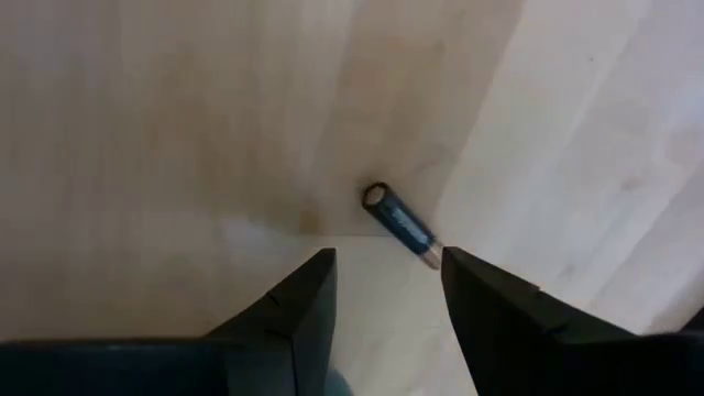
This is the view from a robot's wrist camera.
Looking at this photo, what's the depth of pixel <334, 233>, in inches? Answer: ~4.6 inches.
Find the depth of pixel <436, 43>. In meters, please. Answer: ~0.094 meters.
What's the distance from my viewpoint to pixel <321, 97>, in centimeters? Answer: ~9.1 centimeters.
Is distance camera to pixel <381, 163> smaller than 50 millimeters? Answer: Nope.
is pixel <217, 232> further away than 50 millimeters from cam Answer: Yep.
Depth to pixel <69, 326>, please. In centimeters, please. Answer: ~10.1 centimeters.
